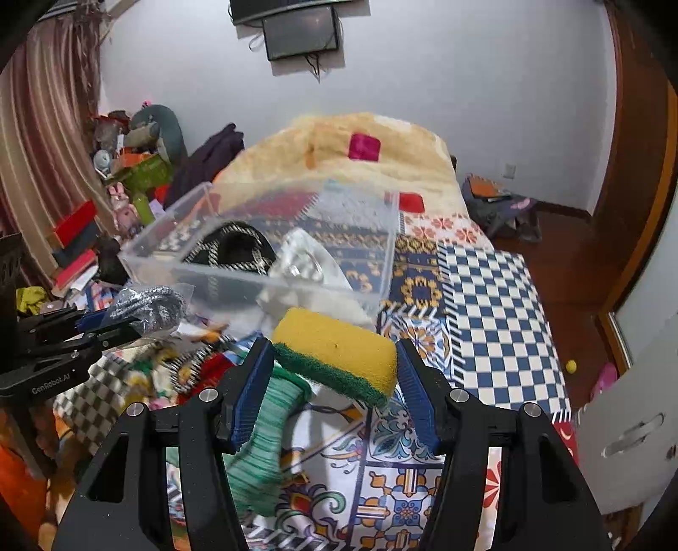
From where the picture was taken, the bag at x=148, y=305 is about 16 cm away.
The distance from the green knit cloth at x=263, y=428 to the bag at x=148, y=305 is 12 cm.
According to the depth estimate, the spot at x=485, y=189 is 117 cm from the camera.
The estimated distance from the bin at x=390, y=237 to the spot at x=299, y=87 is 149 cm.
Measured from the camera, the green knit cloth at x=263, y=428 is 14 cm away.
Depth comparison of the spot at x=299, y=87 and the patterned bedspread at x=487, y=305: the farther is the spot at x=299, y=87.
